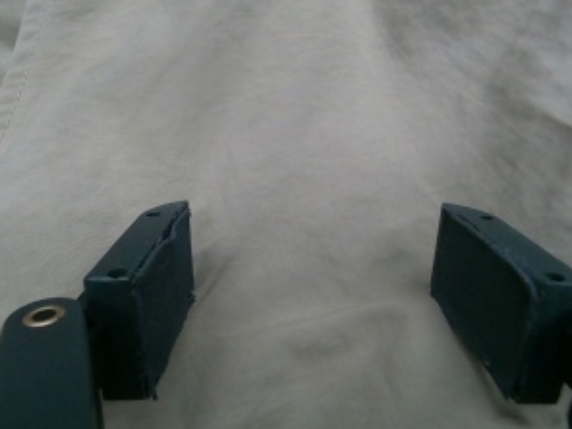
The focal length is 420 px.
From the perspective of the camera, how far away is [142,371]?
7.1 centimetres

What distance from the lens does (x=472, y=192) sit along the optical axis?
0.406ft

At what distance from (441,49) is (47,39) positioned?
14.7 centimetres

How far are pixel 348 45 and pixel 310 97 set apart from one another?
2.9 centimetres

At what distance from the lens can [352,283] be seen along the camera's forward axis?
97mm

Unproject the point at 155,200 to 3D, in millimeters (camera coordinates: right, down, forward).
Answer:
(-41, -5, 130)

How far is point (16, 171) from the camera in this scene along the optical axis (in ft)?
0.417

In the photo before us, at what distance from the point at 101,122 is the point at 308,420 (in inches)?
4.42

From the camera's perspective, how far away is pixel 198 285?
9.8 centimetres

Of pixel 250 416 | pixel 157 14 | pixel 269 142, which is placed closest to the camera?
pixel 250 416

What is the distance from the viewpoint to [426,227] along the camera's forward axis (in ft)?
0.350

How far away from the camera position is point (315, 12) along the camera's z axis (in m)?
0.162

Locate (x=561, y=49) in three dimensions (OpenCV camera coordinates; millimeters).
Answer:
(101, -61, 155)

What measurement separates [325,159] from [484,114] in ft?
0.191

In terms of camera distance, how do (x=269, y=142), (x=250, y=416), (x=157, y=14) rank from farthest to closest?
1. (x=157, y=14)
2. (x=269, y=142)
3. (x=250, y=416)

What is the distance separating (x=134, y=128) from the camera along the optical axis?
0.139 m

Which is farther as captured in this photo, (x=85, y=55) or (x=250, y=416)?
(x=85, y=55)

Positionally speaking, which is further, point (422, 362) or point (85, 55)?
point (85, 55)

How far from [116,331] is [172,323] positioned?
0.053 ft

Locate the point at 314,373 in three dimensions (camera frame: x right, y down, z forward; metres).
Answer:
(0.006, 0.033, 0.088)

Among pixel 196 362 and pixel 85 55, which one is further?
pixel 85 55

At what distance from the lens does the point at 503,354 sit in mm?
76

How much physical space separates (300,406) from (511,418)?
0.041 m
